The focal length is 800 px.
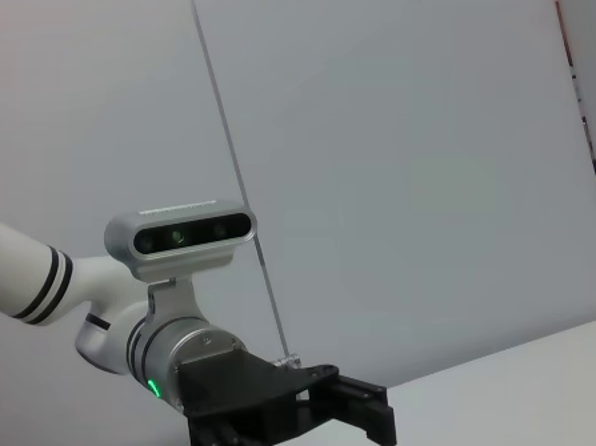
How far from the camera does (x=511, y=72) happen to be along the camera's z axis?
924mm

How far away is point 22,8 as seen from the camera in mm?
844

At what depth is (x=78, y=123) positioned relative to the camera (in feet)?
2.808

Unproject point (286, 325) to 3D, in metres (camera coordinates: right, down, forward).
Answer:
(-0.013, 0.114, 0.898)

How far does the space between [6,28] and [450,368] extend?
60.3cm

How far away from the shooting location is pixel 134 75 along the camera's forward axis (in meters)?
0.862

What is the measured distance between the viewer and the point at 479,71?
36.18 inches

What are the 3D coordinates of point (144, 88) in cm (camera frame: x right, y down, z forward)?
(-16.2, -14.3, 86.5)

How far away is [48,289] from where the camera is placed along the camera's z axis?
1.996 feet

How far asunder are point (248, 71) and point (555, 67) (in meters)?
0.358

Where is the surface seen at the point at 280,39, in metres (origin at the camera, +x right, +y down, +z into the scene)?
(-0.019, -0.202, 0.884)

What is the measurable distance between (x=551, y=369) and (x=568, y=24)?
1.304 ft

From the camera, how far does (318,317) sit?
0.903 m

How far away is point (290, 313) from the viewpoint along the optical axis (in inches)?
35.36

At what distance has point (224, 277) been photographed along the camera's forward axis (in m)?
0.886

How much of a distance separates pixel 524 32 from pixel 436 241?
0.264 meters

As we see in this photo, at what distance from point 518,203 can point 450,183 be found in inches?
3.38

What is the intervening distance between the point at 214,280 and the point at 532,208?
377mm
